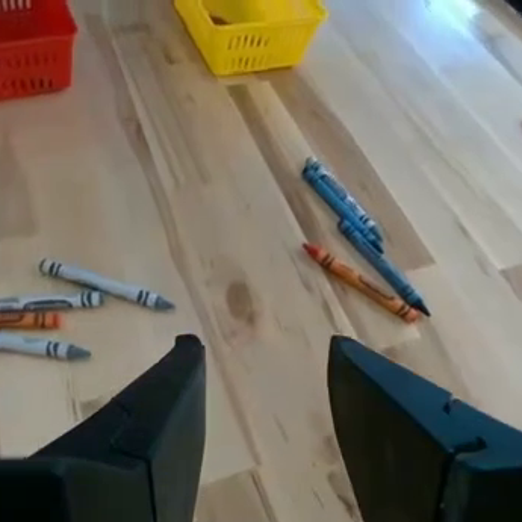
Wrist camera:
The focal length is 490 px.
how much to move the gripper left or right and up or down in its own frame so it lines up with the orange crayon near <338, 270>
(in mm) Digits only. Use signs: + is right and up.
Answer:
(+65, -63)
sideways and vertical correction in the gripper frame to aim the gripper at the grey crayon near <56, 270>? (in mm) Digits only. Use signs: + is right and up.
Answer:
(-123, -55)
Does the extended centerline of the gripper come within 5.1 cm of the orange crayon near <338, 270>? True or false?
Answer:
false
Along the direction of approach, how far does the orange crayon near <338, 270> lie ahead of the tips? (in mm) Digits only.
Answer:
225
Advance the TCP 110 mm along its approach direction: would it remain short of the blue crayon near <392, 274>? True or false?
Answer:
true
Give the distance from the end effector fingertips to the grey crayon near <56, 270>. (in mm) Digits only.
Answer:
243
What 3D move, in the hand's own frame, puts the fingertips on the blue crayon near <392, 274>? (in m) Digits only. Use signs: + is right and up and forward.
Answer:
(+0.104, -0.067, +0.227)
